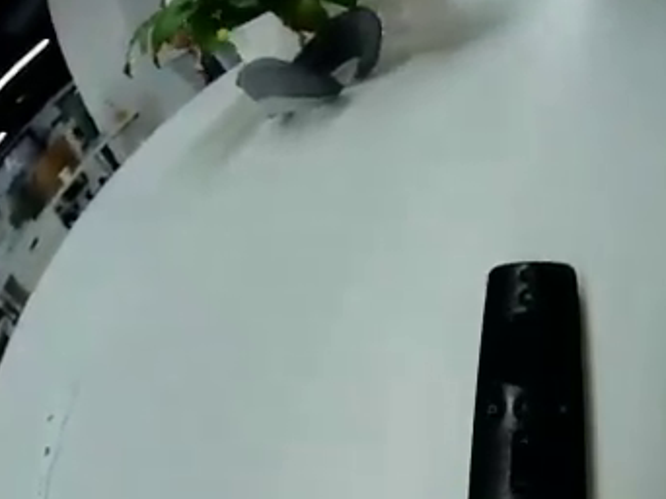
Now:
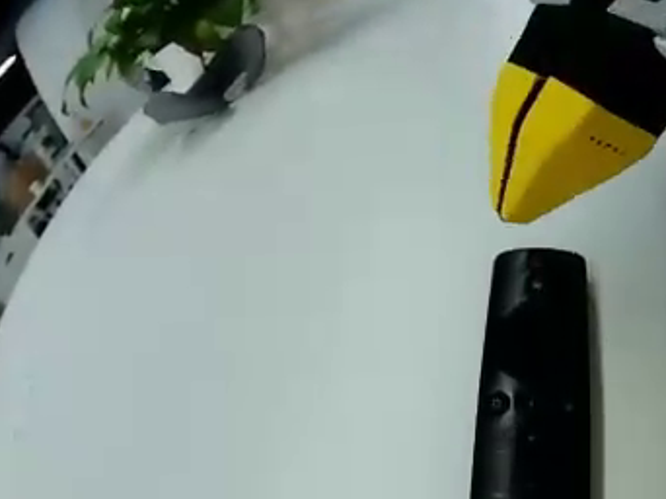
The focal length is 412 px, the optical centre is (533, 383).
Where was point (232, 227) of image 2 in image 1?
[422, 230]
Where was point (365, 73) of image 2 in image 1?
[525, 83]
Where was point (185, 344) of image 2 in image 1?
[386, 377]
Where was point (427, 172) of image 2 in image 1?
out of view
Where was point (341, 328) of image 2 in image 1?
[659, 382]
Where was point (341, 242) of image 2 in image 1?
[616, 278]
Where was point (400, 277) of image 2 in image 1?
out of view
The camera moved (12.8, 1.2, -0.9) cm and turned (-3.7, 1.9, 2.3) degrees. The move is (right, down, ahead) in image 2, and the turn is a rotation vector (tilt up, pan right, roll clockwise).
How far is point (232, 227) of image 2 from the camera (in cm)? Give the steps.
Match in image 1: (422, 230)
Lens distortion: too large to triangulate
Depth by eye ≈ 20.1 cm
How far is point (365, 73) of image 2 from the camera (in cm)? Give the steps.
Match in image 1: (525, 83)
Lens distortion: too large to triangulate
Depth by eye ≈ 27.5 cm
